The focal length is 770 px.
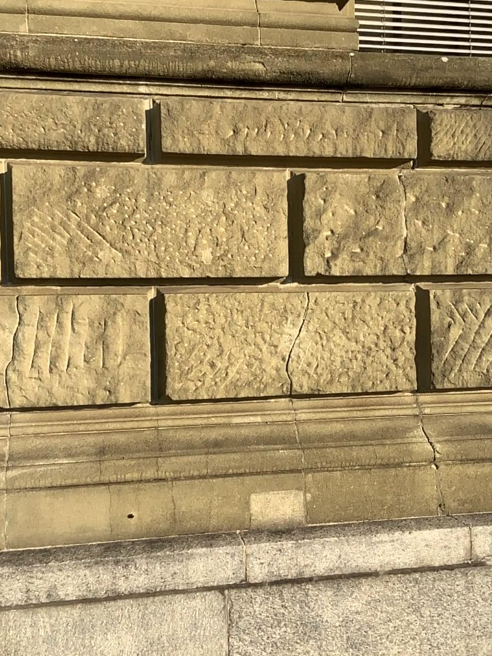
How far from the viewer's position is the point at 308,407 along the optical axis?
3309mm

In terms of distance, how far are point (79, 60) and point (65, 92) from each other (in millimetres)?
175

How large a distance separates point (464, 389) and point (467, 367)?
0.10 meters

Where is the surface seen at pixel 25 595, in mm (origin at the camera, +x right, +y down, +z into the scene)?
(-804, 980, 2855)

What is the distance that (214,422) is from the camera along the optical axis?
3234 millimetres

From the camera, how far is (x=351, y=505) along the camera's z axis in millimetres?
3219

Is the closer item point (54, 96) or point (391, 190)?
point (54, 96)

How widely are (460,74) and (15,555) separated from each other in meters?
2.69

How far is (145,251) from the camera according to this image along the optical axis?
10.3ft

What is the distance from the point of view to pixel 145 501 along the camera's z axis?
3065 millimetres

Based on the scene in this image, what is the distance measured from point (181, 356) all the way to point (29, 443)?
688mm

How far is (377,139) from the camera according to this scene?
3293mm

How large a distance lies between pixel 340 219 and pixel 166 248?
0.75 metres

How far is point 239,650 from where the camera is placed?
118 inches

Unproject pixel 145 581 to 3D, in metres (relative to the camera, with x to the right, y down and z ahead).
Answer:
(-0.38, 0.96, 2.93)

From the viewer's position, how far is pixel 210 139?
3166mm

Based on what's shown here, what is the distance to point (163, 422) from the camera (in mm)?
3198

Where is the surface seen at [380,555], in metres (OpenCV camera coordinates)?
(0.54, 0.91, 3.08)

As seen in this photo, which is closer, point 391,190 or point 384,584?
point 384,584

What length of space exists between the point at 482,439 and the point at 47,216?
2.07m
